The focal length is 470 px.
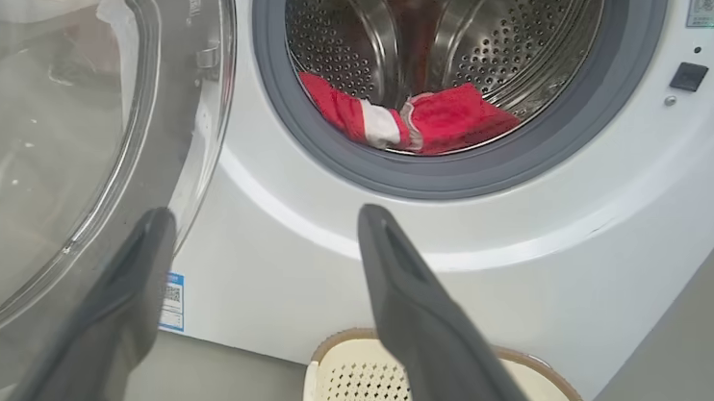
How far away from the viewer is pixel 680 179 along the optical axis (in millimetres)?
470

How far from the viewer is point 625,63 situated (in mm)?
433

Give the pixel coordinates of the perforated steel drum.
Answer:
(515, 1)

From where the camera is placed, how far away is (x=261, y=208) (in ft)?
1.668

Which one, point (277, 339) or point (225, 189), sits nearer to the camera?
point (225, 189)

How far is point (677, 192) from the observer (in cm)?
47.8

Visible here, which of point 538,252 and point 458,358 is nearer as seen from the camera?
point 458,358

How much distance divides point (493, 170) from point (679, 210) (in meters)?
0.167

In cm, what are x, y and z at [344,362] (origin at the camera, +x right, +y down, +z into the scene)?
(-1.6, 19.4, 57.2)

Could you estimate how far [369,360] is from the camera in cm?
58.3

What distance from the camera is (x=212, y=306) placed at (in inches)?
23.60

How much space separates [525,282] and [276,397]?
0.348 m

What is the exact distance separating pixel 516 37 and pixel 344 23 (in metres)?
0.268

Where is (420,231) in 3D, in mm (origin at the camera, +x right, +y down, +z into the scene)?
(68, 35, 537)

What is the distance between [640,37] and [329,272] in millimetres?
367

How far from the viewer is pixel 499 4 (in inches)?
29.37

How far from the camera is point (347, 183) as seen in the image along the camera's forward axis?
1.677 feet

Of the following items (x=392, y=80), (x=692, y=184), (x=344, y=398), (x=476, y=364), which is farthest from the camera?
(x=392, y=80)
